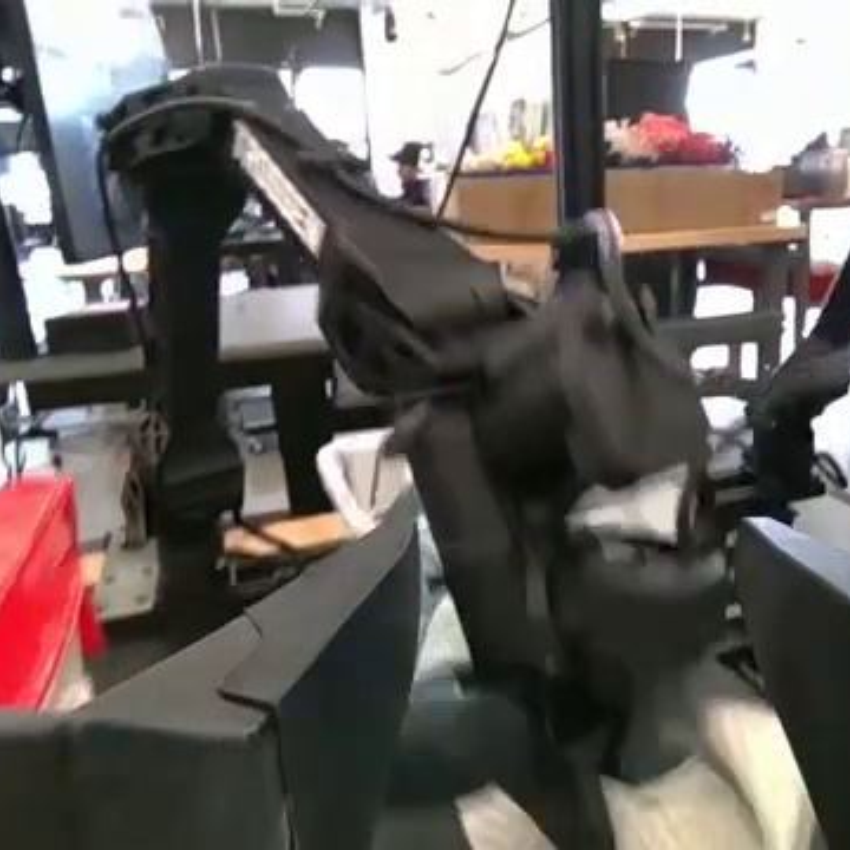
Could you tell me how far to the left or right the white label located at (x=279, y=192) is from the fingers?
12.7 cm left
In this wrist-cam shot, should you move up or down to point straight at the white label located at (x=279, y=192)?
Up
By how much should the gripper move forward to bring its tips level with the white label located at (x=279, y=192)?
29.6 cm
